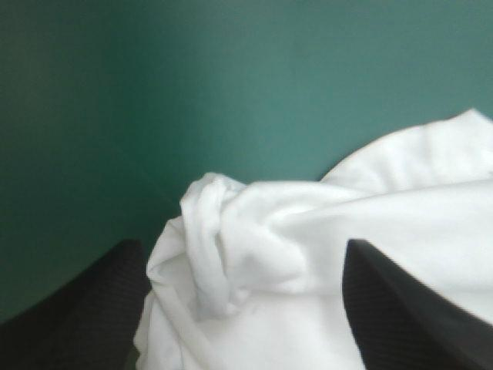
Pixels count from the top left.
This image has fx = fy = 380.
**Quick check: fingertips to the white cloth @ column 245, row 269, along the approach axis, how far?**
That'd be 0.066 m.

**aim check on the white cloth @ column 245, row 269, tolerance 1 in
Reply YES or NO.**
NO

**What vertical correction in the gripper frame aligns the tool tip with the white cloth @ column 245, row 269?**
You'd move 0.049 m down.

